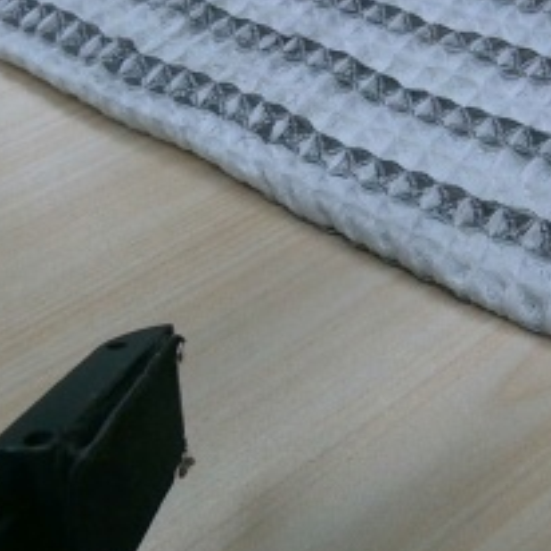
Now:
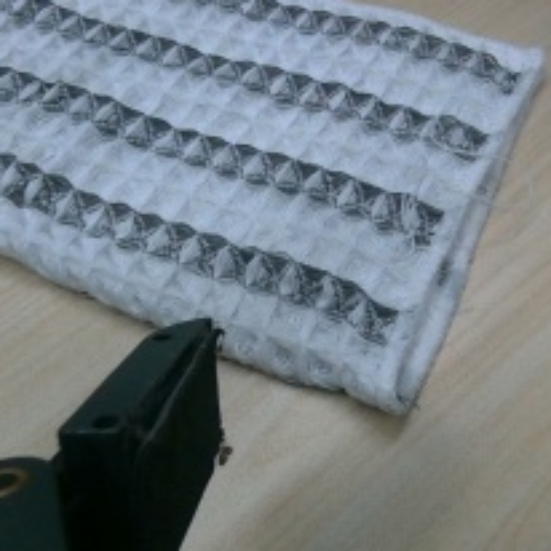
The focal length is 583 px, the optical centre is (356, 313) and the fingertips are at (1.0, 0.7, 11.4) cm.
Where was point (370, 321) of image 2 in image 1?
out of view
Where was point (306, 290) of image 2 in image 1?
[547, 246]
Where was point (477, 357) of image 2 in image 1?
out of view
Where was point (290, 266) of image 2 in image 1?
[534, 221]
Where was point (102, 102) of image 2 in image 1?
[338, 57]
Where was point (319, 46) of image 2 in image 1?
[541, 25]
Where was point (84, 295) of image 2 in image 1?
[327, 229]
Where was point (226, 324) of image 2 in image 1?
[475, 268]
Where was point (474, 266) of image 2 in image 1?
out of view
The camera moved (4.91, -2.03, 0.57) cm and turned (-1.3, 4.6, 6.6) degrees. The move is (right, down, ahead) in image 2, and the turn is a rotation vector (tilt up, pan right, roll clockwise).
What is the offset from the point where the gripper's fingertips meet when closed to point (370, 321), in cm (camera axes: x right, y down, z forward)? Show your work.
In image 1: out of view, so can't triangulate
Depth ~ 14.8 cm
Right of the camera = (x - centre x) * depth / focal length = (370 - 356) * 14.8 / 583 = 0.4 cm
Down from the camera = (y - centre y) * depth / focal length = (321 - 313) * 14.8 / 583 = 0.2 cm
Offset = (right, down, depth) - fingertips = (0.4, 0.2, 14.8) - (1.0, 0.7, 11.4) = (-0.6, -0.5, 3.4) cm
Would closing now pinch that exact spot? no
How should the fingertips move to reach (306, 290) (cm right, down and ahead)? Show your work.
In image 1: (547, 246)
Lens distortion: small
With the camera's turn undone = (547, 246) rotated by (1.3, -4.6, -6.6) degrees = (488, 216)
Shift in x = 488 - 306 = 182 px
Pixels from centre = 488 - 356 = 132 px
Depth = (focal length * move right - pixels from centre * move ahead) / shift = (583 * 4.91 - 132 * 0.57) / 182 = (2862.53 - 75.24) / 182 = 2787.29 / 182 = 15.3 cm
Right of the camera = (x - centre x) * depth / focal length = (306 - 356) * 15.3 / 583 = -1.3 cm
Down from the camera = (y - centre y) * depth / focal length = (290 - 313) * 15.3 / 583 = -0.6 cm
Offset = (right, down, depth) - fingertips = (-1.3, -0.6, 15.3) - (1.0, 0.7, 11.4) = (-2.3, -1.3, 3.9) cm
Would closing now pinch that exact spot? no
